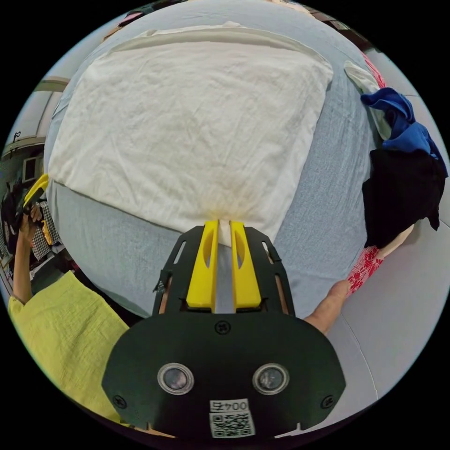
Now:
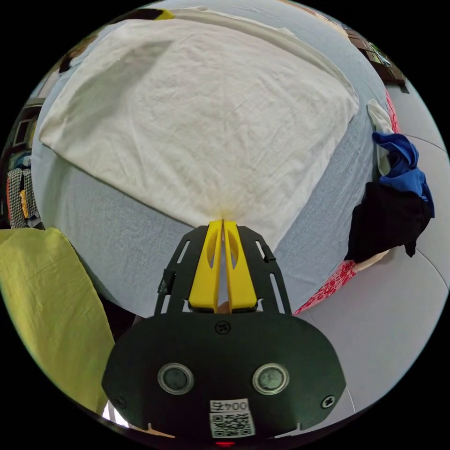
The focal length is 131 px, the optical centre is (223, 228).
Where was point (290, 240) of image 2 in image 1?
[290, 233]
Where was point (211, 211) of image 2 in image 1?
[194, 214]
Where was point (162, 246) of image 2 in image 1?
[162, 254]
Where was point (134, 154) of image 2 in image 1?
[124, 177]
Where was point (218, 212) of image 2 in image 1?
[201, 213]
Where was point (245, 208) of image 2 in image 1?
[226, 206]
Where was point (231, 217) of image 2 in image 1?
[216, 216]
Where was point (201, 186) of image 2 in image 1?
[181, 193]
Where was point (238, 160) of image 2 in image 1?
[208, 160]
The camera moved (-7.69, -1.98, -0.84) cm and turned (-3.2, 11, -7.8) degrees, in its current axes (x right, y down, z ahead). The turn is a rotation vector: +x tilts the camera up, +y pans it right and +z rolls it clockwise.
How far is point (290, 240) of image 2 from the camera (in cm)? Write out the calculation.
In image 1: (290, 233)
Lens distortion: too large to triangulate
Depth by eye ≈ 31.6 cm
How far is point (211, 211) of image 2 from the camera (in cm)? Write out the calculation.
In image 1: (194, 214)
Lens distortion: small
With the camera's turn undone = (194, 214) rotated by (3.2, -11, 7.8) degrees = (169, 200)
Parallax in x = 169 − 211 = -42 px
Pixels from centre = 169 − 223 = -54 px
Depth = (focal length × move right − pixels from centre × move ahead) / parallax = (131 × (-7.69) − (-54) × (-0.84)) / (-42) = (-1007.39 − 45.36) / (-42) = -1052.75 / (-42) = 25.1 cm
